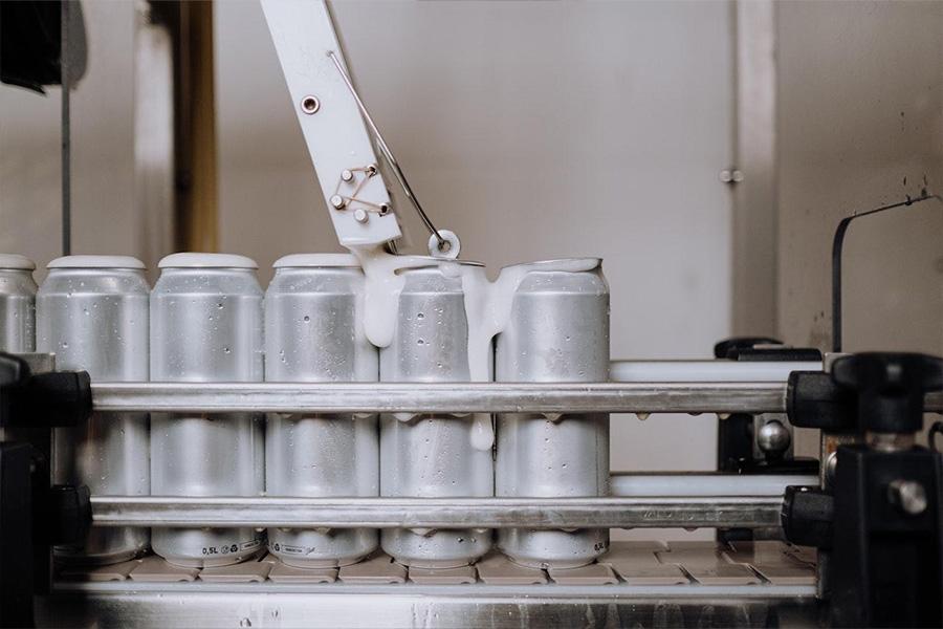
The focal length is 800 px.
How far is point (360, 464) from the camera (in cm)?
44.7
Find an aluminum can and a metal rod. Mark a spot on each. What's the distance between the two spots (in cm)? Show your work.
Aluminum can: at (207, 441), depth ≈ 44.0 cm
Metal rod: at (443, 398), depth ≈ 41.9 cm
Offset across the image ≈ 13.4 cm
Depth offset = 44.0 - 41.9 = 2.1 cm
Total distance = √(offset across the image² + depth offset²) = √(13.4² + 2.1²) = 13.6 cm
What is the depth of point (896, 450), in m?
0.369
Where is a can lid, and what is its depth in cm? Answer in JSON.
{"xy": [561, 264], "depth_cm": 43.1}
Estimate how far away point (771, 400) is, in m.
0.420
